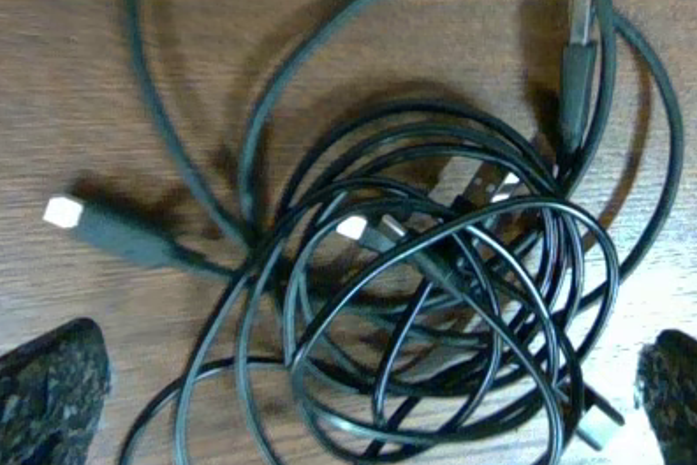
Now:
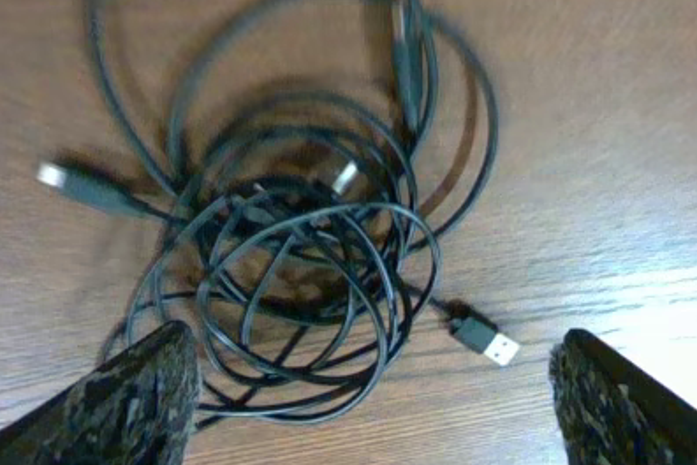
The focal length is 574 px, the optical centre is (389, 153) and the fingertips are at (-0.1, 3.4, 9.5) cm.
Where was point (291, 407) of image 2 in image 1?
out of view
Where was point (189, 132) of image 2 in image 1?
[265, 154]
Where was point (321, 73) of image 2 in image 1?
[454, 80]
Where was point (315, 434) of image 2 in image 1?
out of view
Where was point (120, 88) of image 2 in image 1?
[168, 88]
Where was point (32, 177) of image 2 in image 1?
[35, 210]
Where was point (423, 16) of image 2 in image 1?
[602, 13]
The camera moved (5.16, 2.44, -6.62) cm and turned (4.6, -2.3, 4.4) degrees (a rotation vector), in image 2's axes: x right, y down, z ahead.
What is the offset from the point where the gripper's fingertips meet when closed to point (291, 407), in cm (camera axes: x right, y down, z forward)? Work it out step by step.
Match in image 1: out of view, so can't triangulate
Estimated depth ≈ 23.5 cm
Right of the camera = (x − centre x) × depth / focal length = (291 − 389) × 23.5 / 574 = -4.0 cm
Down from the camera = (y − centre y) × depth / focal length = (407 − 153) × 23.5 / 574 = 10.4 cm
Offset = (right, down, depth) − fingertips = (-4.0, 10.4, 23.5) − (-0.1, 3.4, 9.5) = (-3.9, 7.0, 14.0) cm
Between the fingers? no
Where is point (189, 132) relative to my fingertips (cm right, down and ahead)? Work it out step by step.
Match in image 1: (265, 154)
Lens distortion: small
Without the rotation = (265, 154) rotated by (-4.6, 2.3, -4.4) degrees = (291, 209)
Disparity in x = 291 − 189 = 102 px
Pixels from centre = 291 − 389 = -98 px
Depth = (focal length × move right − pixels from centre × move ahead) / disparity = (574 × 5.16 − (-98) × (-6.62)) / 102 = (2961.84 − 648.76) / 102 = 2313.08 / 102 = 22.7 cm
Right of the camera = (x − centre x) × depth / focal length = (189 − 389) × 22.7 / 574 = -7.9 cm
Down from the camera = (y − centre y) × depth / focal length = (132 − 153) × 22.7 / 574 = -0.8 cm
Offset = (right, down, depth) − fingertips = (-7.9, -0.8, 22.7) − (-0.1, 3.4, 9.5) = (-7.8, -4.2, 13.2) cm
Between the fingers? no
